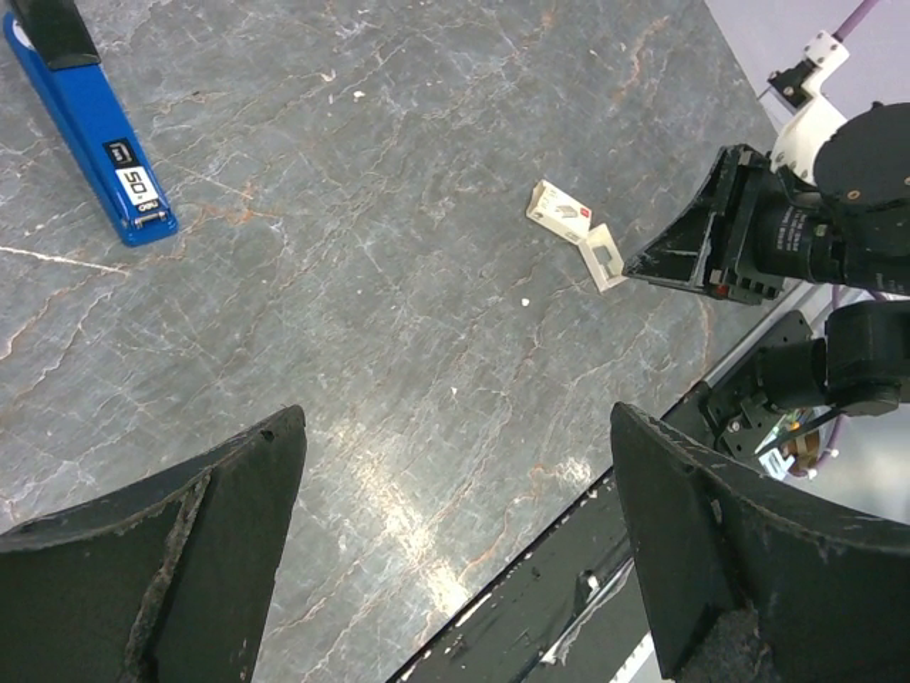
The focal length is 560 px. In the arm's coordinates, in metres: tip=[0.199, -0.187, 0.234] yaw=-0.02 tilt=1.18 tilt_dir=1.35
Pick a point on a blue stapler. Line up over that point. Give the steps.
Blue stapler: pixel (46, 32)
Going straight down, the gripper lands at: (301, 460)
Offset right in the picture: about -0.152 m
Offset up in the picture: about 0.207 m
Picture right, in the arm's axes = (cos(yaw), sin(yaw)) = (cos(-0.02), sin(-0.02)) = (1.000, -0.020)
Picture up, in the arm's axes = (-sin(yaw), cos(yaw)) = (0.020, 1.000)
Move = offset right * picture right + offset up * picture up = -0.152 * (1.000, -0.020) + 0.207 * (0.020, 1.000) = (-0.148, 0.210) m
New position = tip + move = (0.199, -0.187) + (-0.148, 0.210) = (0.051, 0.023) m
Length of the move = sqrt((-0.148)^2 + 0.210^2) = 0.257 m
Lined up to begin with (within 0.02 m)? 0.257 >= 0.02, so no
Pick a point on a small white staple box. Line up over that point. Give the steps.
Small white staple box: pixel (555, 209)
Going straight down, the gripper lands at: (301, 460)
Offset right in the picture: about 0.189 m
Offset up in the picture: about 0.207 m
Picture right, in the arm's axes = (cos(yaw), sin(yaw)) = (cos(-0.02), sin(-0.02)) = (1.000, -0.020)
Picture up, in the arm's axes = (-sin(yaw), cos(yaw)) = (0.020, 1.000)
Move = offset right * picture right + offset up * picture up = 0.189 * (1.000, -0.020) + 0.207 * (0.020, 1.000) = (0.193, 0.203) m
New position = tip + move = (0.199, -0.187) + (0.193, 0.203) = (0.392, 0.016) m
Length of the move = sqrt(0.193^2 + 0.203^2) = 0.280 m
Lined up to begin with (within 0.02 m)? 0.280 >= 0.02, so no
